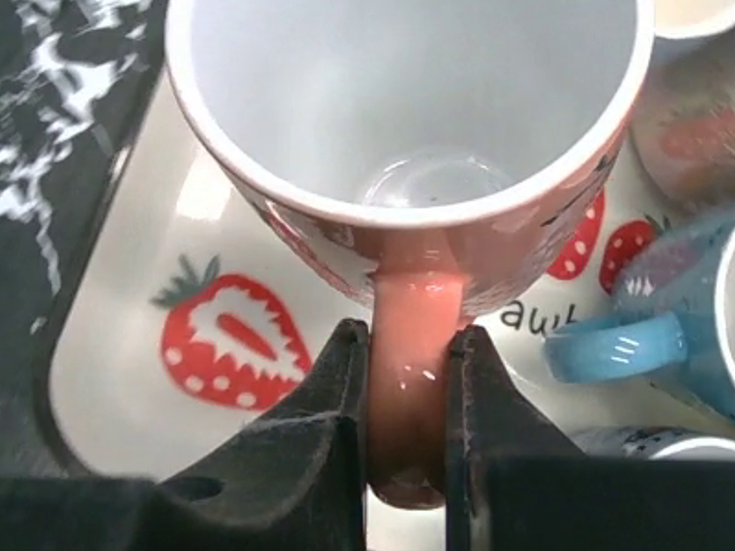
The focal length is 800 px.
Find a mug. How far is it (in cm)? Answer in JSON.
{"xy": [406, 82], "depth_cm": 18.4}
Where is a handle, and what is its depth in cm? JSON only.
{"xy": [601, 349], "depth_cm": 23.4}
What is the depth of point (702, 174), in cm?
29.9
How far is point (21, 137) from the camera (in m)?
0.278
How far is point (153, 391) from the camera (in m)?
0.278
